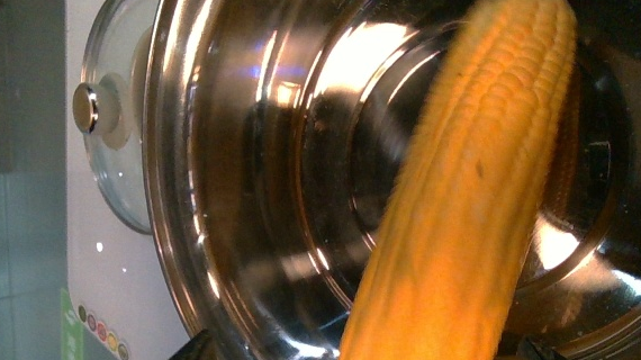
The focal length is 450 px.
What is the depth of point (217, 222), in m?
0.220
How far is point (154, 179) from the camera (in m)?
0.209
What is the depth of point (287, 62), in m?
0.222
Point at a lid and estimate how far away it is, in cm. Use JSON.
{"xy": [115, 107], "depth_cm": 40.9}
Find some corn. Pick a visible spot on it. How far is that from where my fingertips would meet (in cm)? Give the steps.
Where the fingertips would meet: pixel (362, 349), depth ≈ 10.0 cm
Corn: pixel (462, 219), depth ≈ 14.3 cm
Forward = object depth − fingertip depth = 14.3 − 10.0 = 4.3 cm
Right of the fingertips ≈ 3.5 cm
Down from the fingertips ≈ -3.2 cm
Straight-line distance = √(forward² + right² + down²) = √(4.3² + 3.5² + (-3.2)²) = 6.4 cm
